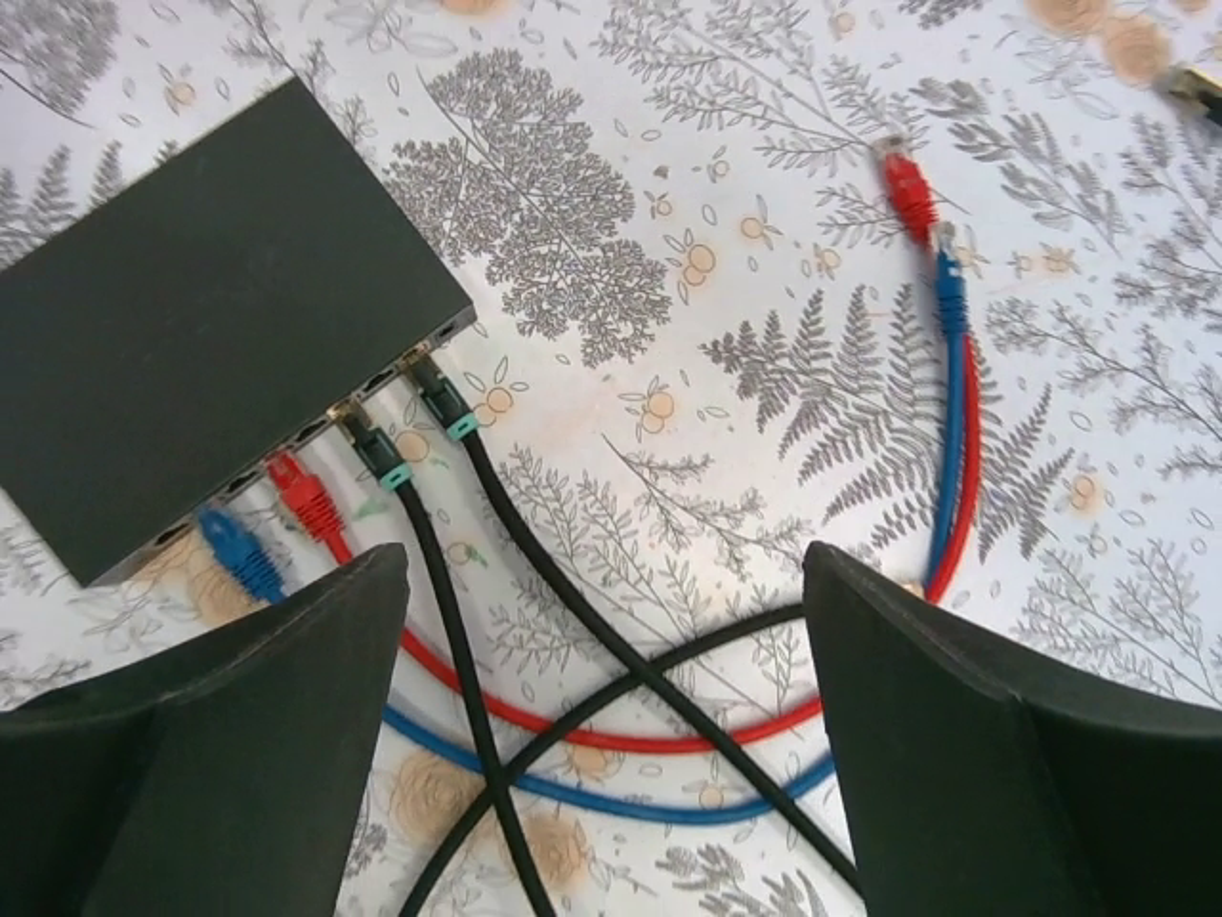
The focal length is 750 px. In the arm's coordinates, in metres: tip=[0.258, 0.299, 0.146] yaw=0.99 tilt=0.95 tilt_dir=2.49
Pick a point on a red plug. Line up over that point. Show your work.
Red plug: pixel (909, 191)
Where the gripper would land: (573, 545)
Offset right in the image ≈ 0.131 m
Offset up in the image ≈ 0.138 m
Image right, in the arm's axes = (cos(yaw), sin(yaw)) = (cos(0.99), sin(0.99)) = (0.549, 0.836)
Image up, in the arm's axes = (-sin(yaw), cos(yaw)) = (-0.836, 0.549)
Move = offset right * image right + offset up * image up = 0.131 * (0.549, 0.836) + 0.138 * (-0.836, 0.549) = (-0.043, 0.185) m
New position = tip + move = (0.258, 0.299) + (-0.043, 0.185) = (0.215, 0.484) m
Distance to move = sqrt((-0.043)^2 + 0.185^2) = 0.190 m
Lined up before moving (within 0.02 m)? 0.190 >= 0.02, so no
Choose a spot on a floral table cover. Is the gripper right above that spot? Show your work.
Floral table cover: pixel (707, 400)
Where the gripper would land: (573, 545)
Offset right in the image ≈ 0.051 m
Offset up in the image ≈ 0.056 m
Image right, in the arm's axes = (cos(yaw), sin(yaw)) = (cos(0.99), sin(0.99)) = (0.549, 0.836)
Image up, in the arm's axes = (-sin(yaw), cos(yaw)) = (-0.836, 0.549)
Move = offset right * image right + offset up * image up = 0.051 * (0.549, 0.836) + 0.056 * (-0.836, 0.549) = (-0.019, 0.073) m
New position = tip + move = (0.258, 0.299) + (-0.019, 0.073) = (0.239, 0.372) m
Distance to move = sqrt((-0.019)^2 + 0.073^2) = 0.075 m
Lined up (within 0.02 m)? 0.075 >= 0.02, so no
